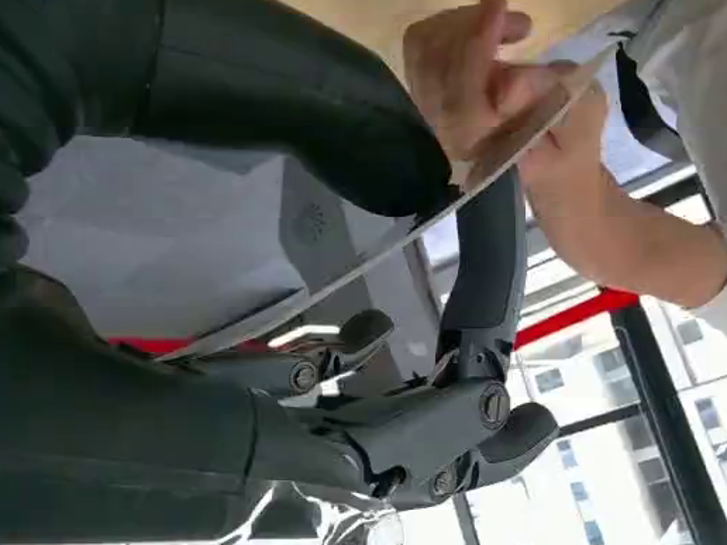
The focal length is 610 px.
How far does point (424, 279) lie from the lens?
1569 millimetres

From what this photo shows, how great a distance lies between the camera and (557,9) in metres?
0.53

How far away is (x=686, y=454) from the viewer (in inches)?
120.80

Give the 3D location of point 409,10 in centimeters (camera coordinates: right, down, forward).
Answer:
(3.8, -21.2, 48.8)

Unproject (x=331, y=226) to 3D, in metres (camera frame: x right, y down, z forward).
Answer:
(-0.065, -0.104, 1.389)

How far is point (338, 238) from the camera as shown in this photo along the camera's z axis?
1.37 m

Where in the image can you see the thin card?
[524,138]

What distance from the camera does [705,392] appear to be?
3107 mm

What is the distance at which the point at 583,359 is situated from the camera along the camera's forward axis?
367.5cm

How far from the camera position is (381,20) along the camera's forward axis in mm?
493

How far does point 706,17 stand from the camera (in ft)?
2.01
